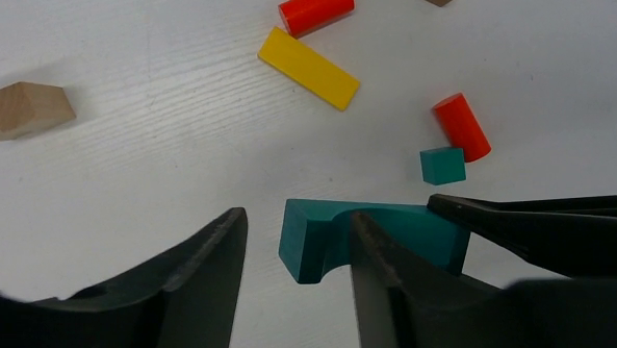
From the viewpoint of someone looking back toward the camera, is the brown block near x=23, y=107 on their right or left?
right
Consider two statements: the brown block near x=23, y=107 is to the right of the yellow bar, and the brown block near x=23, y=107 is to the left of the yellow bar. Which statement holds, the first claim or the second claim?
the second claim
